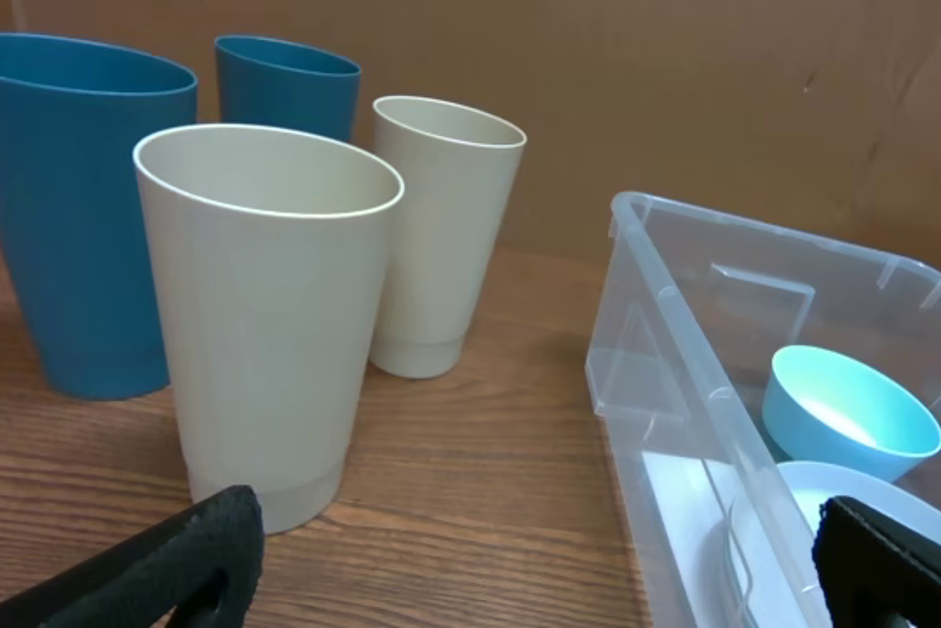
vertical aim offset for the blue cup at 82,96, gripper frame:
up by 5.3 centimeters
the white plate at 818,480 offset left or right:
right by 16.7 centimeters
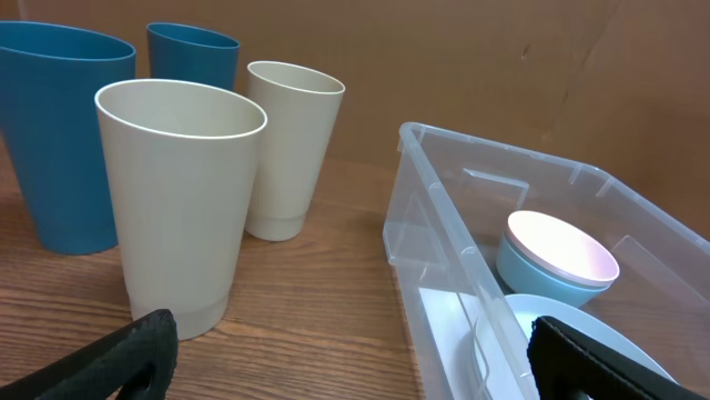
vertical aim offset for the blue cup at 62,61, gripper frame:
up by 5.3 centimeters
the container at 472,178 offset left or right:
right by 13.9 centimeters
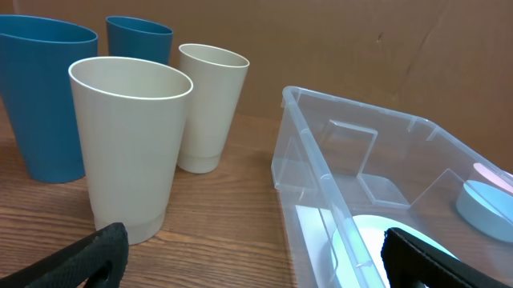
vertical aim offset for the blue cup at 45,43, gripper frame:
up by 5.3 centimeters
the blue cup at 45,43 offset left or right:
left by 18.2 centimeters
